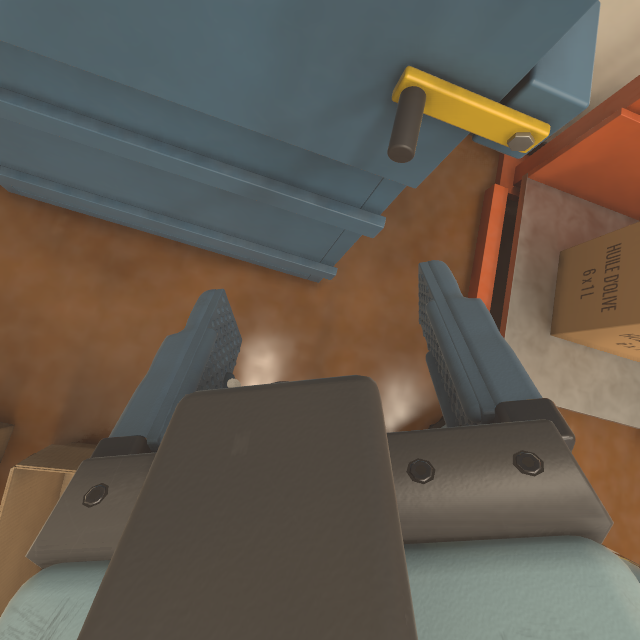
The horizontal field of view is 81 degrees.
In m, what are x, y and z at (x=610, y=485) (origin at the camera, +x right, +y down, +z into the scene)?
(0.907, 0.517, 1.173)

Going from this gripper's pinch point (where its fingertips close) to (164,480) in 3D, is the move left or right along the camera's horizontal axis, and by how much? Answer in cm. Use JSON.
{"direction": "left", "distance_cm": 2.1}

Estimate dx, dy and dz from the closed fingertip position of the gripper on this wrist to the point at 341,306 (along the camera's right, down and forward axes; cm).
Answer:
(5.9, -3.1, 90.6)

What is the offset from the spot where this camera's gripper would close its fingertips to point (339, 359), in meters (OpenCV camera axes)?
(0.052, 0.116, 0.883)

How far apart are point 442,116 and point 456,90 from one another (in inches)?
0.96

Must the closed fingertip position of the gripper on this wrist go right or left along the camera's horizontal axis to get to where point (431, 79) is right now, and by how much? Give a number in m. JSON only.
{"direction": "right", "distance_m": 0.088}

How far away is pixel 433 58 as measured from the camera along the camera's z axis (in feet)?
0.97

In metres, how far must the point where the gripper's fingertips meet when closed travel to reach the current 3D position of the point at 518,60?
0.27

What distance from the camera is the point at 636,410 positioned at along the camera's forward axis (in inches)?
43.08

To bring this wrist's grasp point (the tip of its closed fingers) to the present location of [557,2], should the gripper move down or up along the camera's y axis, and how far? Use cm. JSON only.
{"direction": "up", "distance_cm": 19.4}

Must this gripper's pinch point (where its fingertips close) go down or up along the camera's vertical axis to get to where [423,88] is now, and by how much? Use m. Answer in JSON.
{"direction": "up", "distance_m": 0.181}

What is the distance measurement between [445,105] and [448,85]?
15 millimetres

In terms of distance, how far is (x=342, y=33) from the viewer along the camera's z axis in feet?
0.96

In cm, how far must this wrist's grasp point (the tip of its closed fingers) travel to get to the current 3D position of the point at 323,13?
25.3

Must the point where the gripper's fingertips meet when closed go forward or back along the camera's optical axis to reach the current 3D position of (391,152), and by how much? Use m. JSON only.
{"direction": "forward", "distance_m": 0.144}

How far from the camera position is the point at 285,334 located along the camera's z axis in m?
1.02

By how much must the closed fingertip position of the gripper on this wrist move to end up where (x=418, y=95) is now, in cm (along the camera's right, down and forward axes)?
(7.7, -17.3, 14.3)

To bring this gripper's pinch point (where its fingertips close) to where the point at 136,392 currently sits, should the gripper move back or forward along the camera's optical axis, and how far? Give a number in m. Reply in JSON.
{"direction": "back", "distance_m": 0.049}

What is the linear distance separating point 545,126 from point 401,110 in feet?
0.42

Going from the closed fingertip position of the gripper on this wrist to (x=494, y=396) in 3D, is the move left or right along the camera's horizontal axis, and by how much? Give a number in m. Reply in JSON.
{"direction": "right", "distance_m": 0.039}
